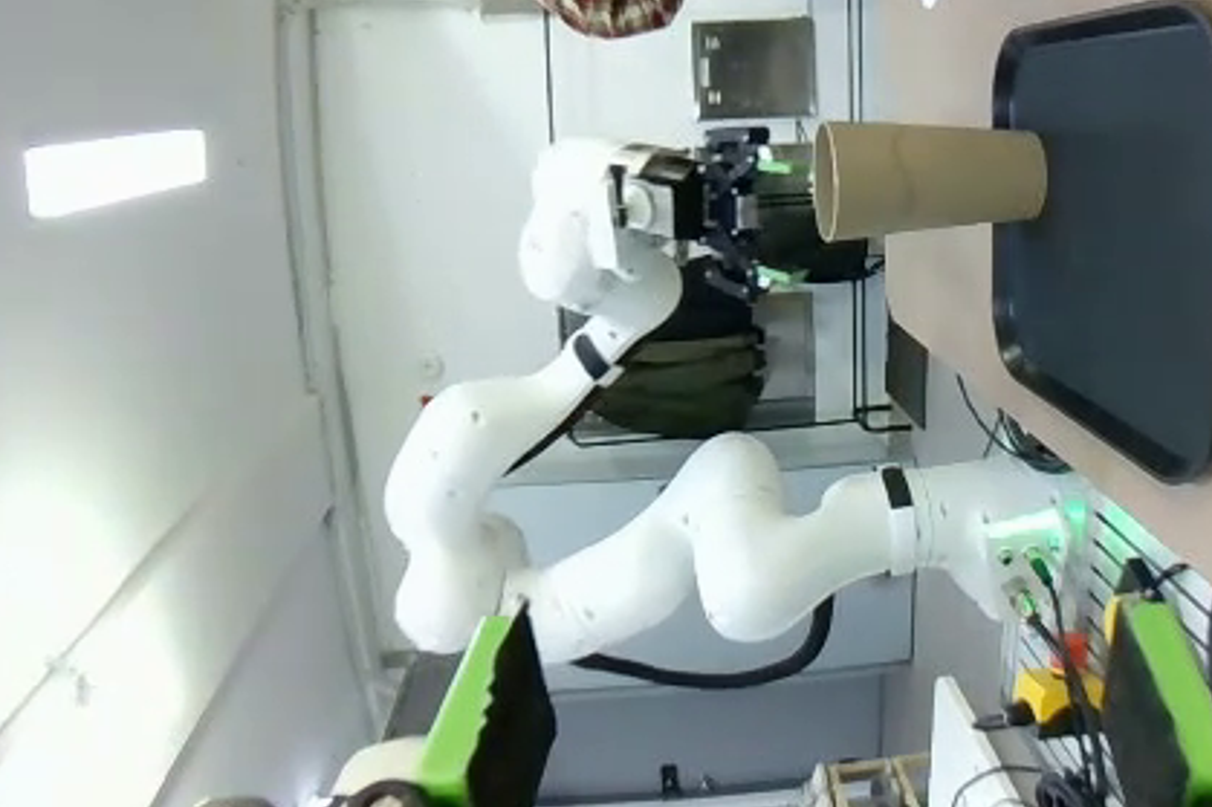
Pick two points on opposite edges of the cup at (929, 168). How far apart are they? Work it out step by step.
Real size ≈ 6.9 cm
Edges: (929, 125), (929, 227)
Apparent size = 227 − 125 = 102 px
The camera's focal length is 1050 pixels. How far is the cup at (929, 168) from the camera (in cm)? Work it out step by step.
Distance from the camera = focal length × real size ÷ apparent size = 1050 × 6.9 ÷ 102 = 71.0 cm
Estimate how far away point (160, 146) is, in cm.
285.7
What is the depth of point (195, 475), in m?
3.00
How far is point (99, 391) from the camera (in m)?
2.49
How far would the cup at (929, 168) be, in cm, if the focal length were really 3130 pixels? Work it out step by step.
Distance from the camera = focal length × real size ÷ apparent size = 3130 × 6.9 ÷ 102 = 211.7 cm
